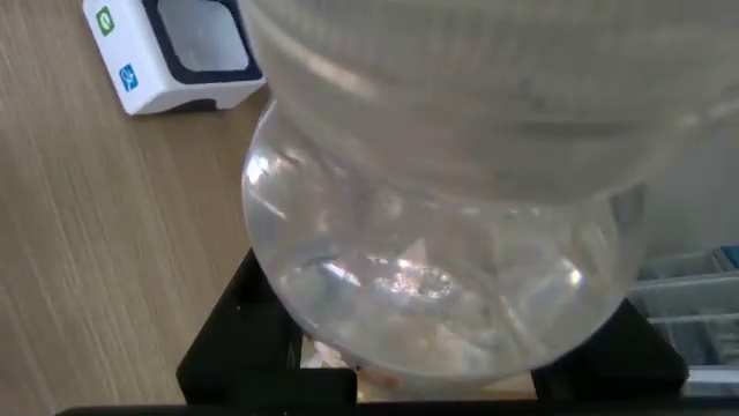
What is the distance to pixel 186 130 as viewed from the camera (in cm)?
32.4

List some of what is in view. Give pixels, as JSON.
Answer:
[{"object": "bottle", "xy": [438, 231]}]

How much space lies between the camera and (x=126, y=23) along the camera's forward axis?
255 millimetres

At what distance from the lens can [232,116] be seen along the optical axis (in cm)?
37.0
